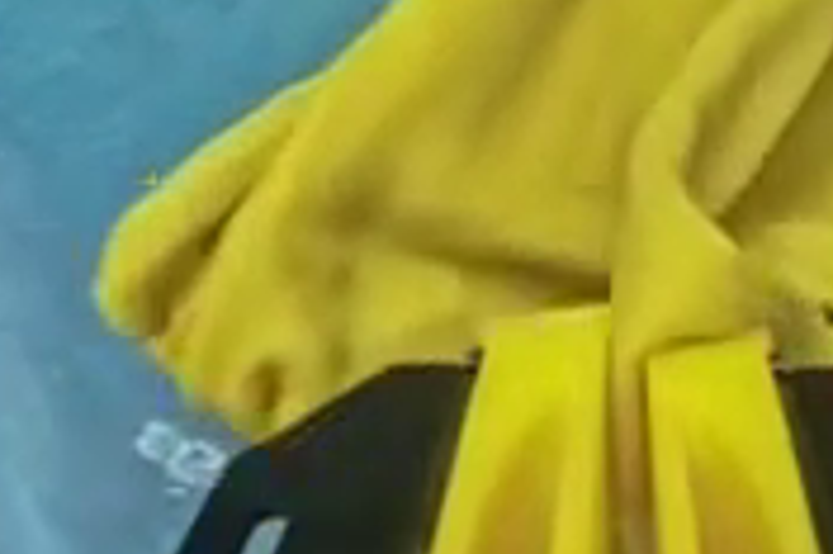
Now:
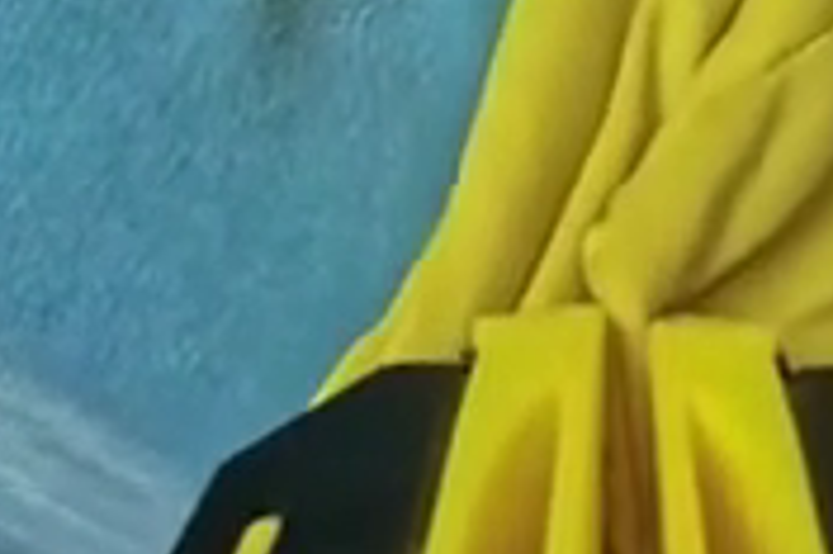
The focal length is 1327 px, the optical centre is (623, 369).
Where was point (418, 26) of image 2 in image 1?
out of view
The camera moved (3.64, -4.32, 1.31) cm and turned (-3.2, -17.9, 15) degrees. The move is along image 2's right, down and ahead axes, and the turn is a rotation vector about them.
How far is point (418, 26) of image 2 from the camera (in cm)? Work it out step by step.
Same point in image 1: out of view, so can't triangulate
Depth by eye ≈ 22.4 cm
